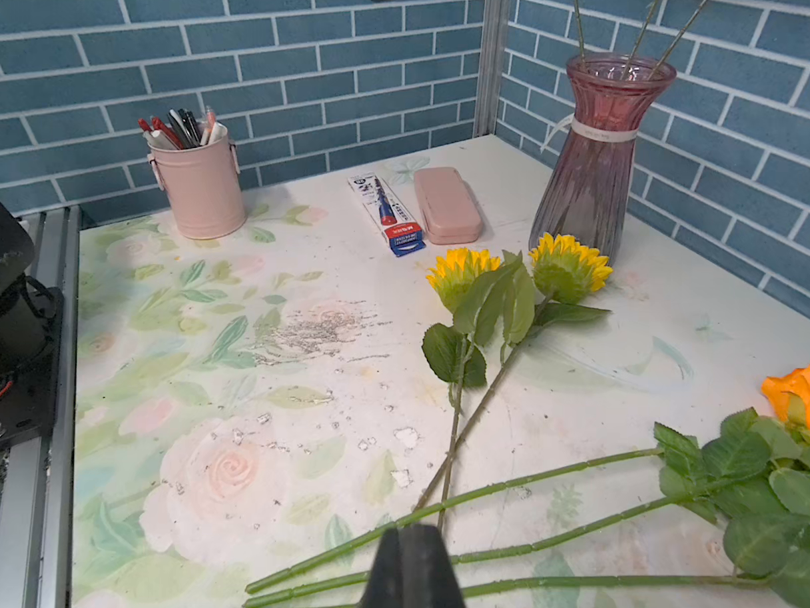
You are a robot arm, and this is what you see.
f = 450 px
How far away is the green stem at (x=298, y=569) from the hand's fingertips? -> 0.251m.
